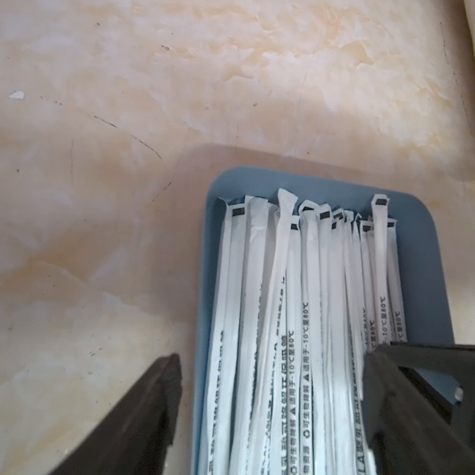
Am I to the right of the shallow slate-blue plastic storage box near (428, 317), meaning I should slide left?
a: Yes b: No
b
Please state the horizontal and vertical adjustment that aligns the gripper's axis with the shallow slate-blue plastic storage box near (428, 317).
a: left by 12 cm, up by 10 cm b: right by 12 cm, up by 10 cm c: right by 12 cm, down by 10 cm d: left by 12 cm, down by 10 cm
c
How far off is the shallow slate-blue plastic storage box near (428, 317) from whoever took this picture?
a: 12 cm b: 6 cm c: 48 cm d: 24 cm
d
